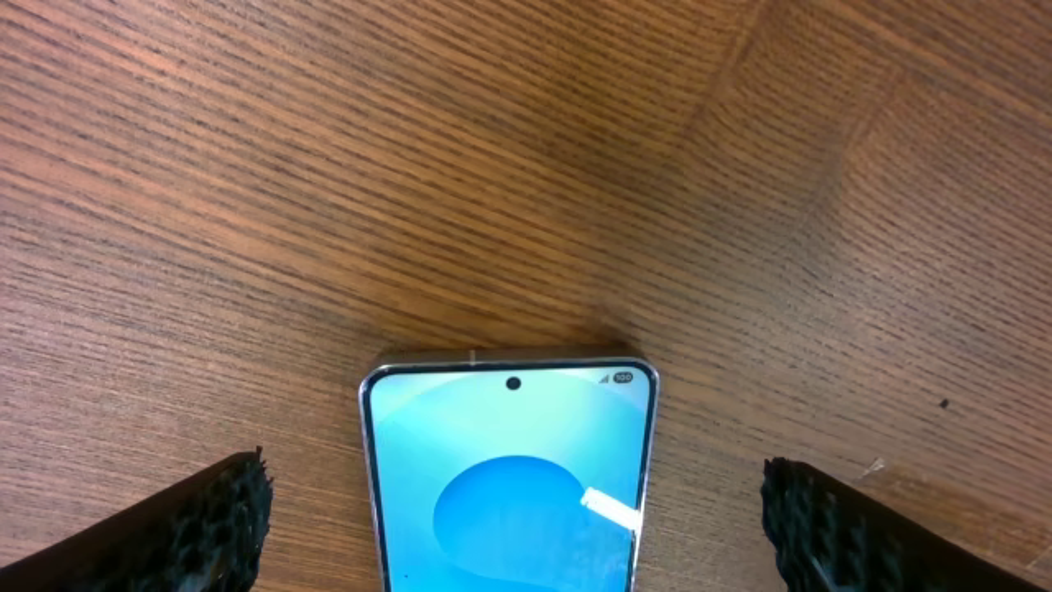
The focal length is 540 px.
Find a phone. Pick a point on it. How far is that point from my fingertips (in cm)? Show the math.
Where the fingertips would meet: pixel (521, 486), depth: about 9.5 cm
Phone: pixel (505, 433), depth: about 12.8 cm
Forward = object depth - fingertip depth = 12.8 - 9.5 = 3.3 cm
Right of the fingertips: about -0.4 cm
Down from the fingertips: about -0.1 cm
Distance = sqrt(forward^2 + right^2 + down^2) = sqrt(3.3^2 + (-0.4)^2 + (-0.1)^2) = 3.3 cm
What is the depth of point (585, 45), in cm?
10.8
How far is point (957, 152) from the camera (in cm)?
12.6
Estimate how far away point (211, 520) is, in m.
0.079
